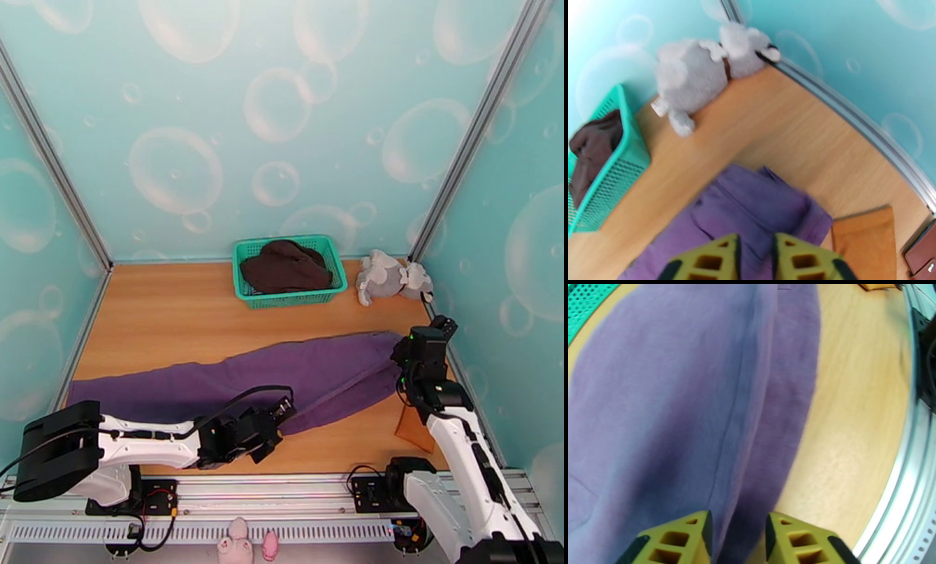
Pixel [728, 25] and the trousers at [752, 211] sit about 0.32 m from each other.
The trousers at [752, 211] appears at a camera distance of 0.24 m.
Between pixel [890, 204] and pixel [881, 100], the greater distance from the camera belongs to pixel [881, 100].
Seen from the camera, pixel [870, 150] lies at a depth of 0.24 m.
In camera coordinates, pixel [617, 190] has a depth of 0.30 m.
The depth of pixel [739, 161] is 0.29 m.
